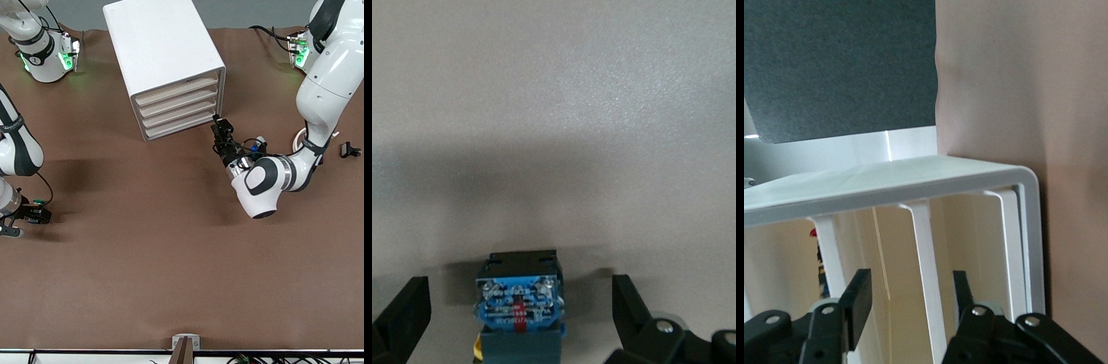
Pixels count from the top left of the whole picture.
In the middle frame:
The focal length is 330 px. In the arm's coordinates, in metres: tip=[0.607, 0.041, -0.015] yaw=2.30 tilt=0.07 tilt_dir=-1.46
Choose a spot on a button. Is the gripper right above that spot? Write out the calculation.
Button: at (518, 307)
Going straight down, the gripper lands at: (520, 282)
Offset right in the picture: about 0.004 m
Offset up in the picture: about 0.009 m, after correcting for the viewing angle (in raw pixels, the point is below the landing spot)
Picture right, in the arm's axes = (cos(yaw), sin(yaw)) = (cos(2.30), sin(2.30)) = (-0.666, 0.746)
Picture up, in the arm's axes = (-sin(yaw), cos(yaw)) = (-0.746, -0.666)
Move = offset right * picture right + offset up * picture up = 0.004 * (-0.666, 0.746) + 0.009 * (-0.746, -0.666) = (-0.009, -0.003) m
Target = tip + move = (0.607, 0.041) + (-0.009, -0.003) = (0.598, 0.038) m
Distance to move = sqrt((-0.009)^2 + (-0.003)^2) = 0.009 m
Lined up (within 0.02 m)? 0.009 < 0.02, so yes
